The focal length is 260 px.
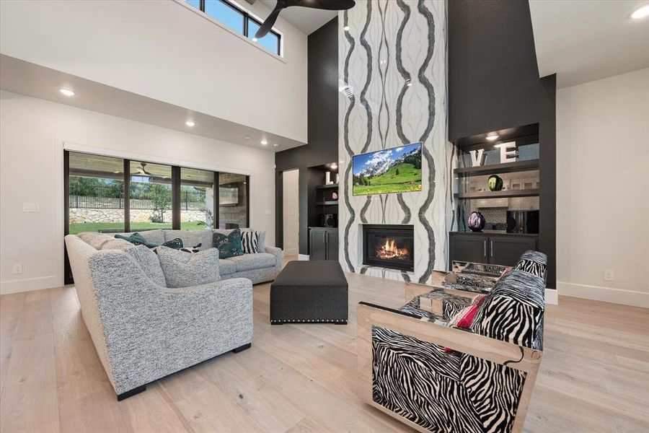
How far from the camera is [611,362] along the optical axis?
188 cm

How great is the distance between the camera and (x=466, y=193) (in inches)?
163

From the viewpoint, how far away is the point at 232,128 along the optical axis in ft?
16.6

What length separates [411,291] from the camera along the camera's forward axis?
7.65 ft

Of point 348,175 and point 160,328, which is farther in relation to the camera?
point 348,175

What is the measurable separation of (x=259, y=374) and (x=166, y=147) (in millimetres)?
4879

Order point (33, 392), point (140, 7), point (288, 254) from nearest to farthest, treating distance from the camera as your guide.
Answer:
point (33, 392) < point (140, 7) < point (288, 254)

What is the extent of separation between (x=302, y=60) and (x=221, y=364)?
6402 mm

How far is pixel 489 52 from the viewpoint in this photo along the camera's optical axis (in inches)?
142

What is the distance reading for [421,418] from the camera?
3.96 ft

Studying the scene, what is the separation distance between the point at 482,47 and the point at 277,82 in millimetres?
3777

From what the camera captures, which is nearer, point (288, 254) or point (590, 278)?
point (590, 278)

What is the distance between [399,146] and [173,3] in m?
4.23

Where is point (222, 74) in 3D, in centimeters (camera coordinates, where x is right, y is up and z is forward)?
(-183, 254, 459)

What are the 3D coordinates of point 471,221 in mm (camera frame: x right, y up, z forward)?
(2221, -71, 3861)

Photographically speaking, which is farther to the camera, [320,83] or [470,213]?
[320,83]

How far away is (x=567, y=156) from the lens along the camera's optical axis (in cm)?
343

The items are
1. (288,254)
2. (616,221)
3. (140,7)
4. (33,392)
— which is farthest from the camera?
(288,254)

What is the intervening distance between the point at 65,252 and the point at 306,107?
5.24 m

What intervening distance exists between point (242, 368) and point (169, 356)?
48 cm

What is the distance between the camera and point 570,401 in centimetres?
149

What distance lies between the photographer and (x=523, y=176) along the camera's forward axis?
12.1ft

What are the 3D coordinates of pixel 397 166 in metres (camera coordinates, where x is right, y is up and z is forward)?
(1.23, 0.84, 4.31)
